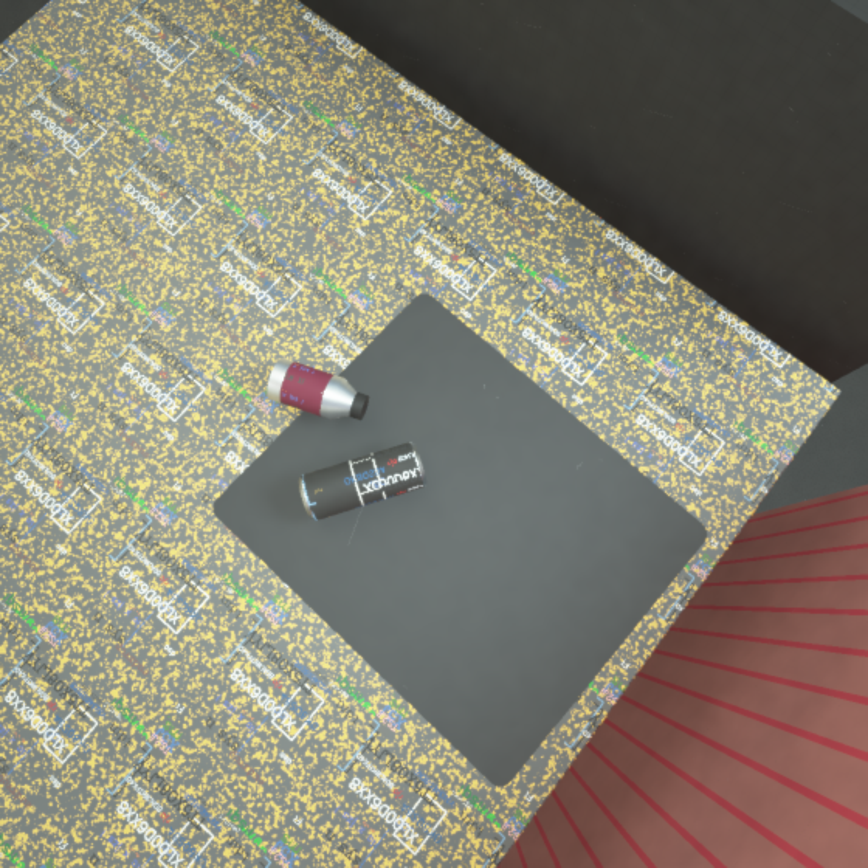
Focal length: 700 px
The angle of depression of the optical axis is 77°.
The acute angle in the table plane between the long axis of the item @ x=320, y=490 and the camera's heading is 71°.
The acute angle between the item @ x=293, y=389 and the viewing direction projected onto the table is 72°.
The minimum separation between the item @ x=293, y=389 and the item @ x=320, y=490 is 42 millimetres.
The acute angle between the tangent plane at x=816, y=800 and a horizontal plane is 90°.
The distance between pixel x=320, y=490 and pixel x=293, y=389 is 119 millimetres.
